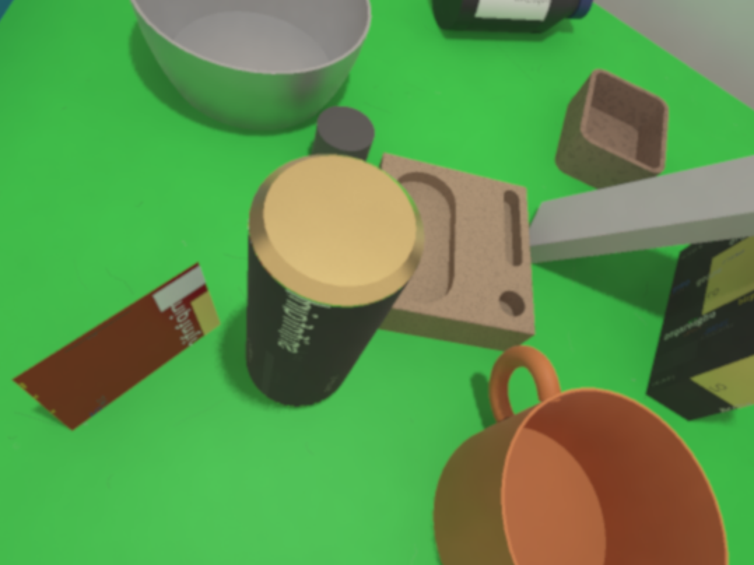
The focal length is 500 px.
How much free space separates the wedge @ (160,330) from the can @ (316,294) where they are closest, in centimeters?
approximately 1.7 centimeters
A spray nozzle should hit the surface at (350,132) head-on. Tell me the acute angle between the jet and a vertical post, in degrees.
approximately 0°
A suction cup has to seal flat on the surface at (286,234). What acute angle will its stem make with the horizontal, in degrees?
approximately 90°
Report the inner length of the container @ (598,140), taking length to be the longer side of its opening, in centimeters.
approximately 7.9 centimeters
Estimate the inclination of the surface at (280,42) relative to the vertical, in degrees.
approximately 90°
